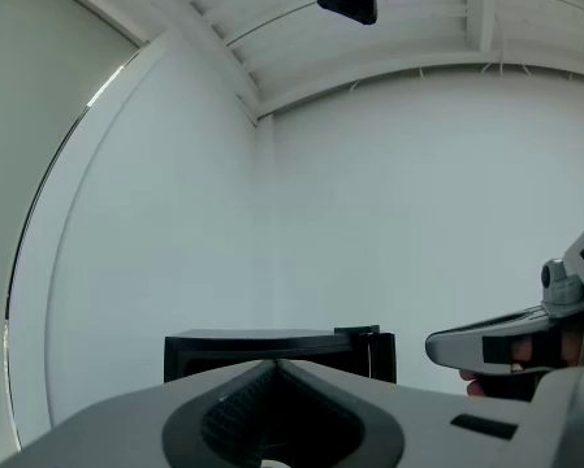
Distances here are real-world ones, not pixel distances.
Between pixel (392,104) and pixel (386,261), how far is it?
approx. 121.3 centimeters
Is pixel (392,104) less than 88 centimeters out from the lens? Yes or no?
no
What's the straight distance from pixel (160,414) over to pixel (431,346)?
approx. 19.9 centimeters
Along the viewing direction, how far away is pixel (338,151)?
approx. 131.8 centimeters
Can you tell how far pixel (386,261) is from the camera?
approx. 95.4 centimeters
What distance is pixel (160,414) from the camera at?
approx. 4.0 centimeters
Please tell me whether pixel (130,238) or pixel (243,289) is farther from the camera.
pixel (243,289)
